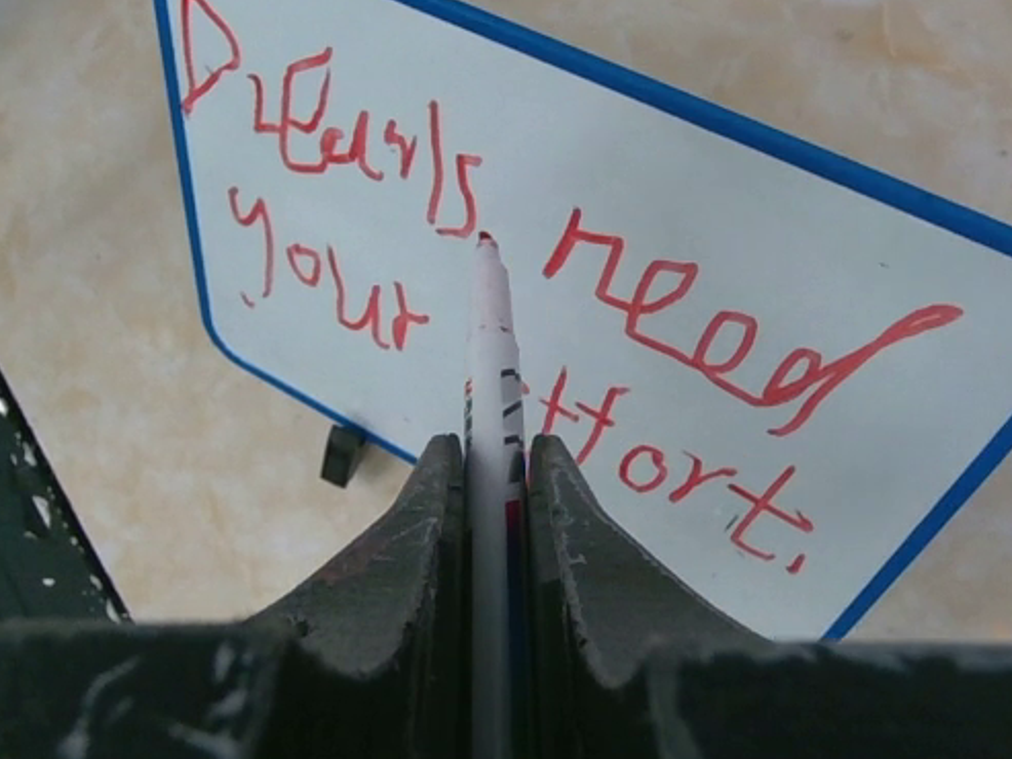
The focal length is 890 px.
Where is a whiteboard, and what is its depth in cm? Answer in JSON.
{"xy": [803, 337], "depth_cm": 25.2}
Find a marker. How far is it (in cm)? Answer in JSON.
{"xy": [495, 386], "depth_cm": 15.0}
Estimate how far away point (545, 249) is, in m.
0.280
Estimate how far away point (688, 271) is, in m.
0.258
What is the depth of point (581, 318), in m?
0.290
